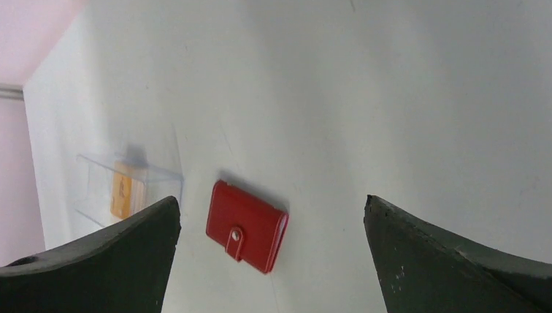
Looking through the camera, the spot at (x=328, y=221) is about 32 centimetres away.
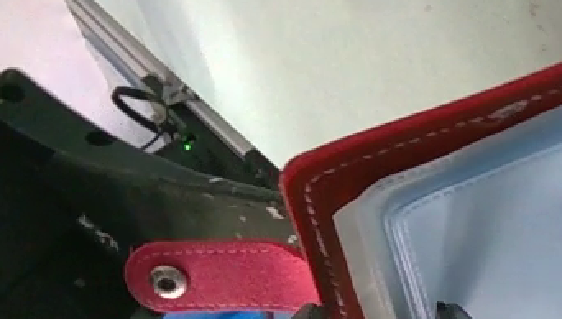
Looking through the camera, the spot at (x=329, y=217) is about 13 centimetres away.
